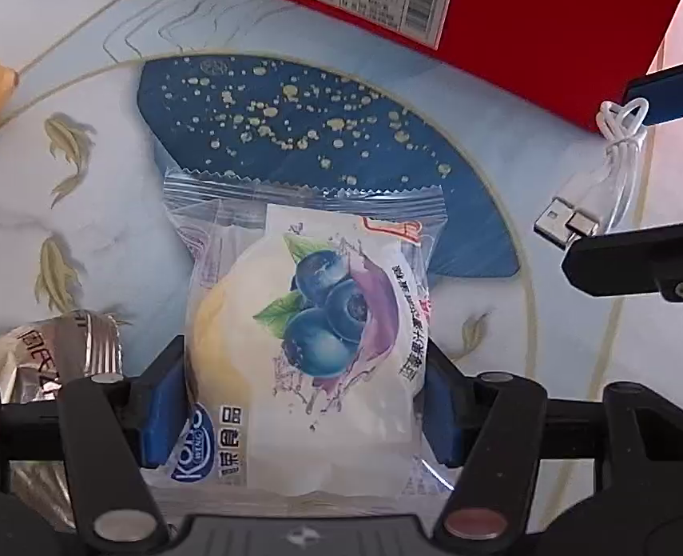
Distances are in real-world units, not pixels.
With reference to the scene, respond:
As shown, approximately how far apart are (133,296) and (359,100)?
0.13 metres

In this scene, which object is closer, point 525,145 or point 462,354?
point 462,354

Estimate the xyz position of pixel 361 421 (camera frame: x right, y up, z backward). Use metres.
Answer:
(0.004, -0.028, -0.116)

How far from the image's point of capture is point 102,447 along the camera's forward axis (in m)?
0.07

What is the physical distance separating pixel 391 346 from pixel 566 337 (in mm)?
110

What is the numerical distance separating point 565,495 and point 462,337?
0.07 metres

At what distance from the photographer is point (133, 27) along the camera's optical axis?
279 millimetres

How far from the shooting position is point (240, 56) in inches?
10.68

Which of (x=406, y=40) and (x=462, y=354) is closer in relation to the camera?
(x=462, y=354)

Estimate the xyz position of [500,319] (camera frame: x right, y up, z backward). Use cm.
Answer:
(5.7, -1.6, -20.8)

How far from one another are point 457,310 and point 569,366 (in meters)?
0.04

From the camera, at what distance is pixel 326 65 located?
273 millimetres

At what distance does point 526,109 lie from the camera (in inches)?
10.55

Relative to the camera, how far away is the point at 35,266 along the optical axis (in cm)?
20.4

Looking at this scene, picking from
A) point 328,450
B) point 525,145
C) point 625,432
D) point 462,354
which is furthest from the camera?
point 525,145

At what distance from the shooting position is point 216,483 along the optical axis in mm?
113

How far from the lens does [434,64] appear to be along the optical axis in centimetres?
27.9
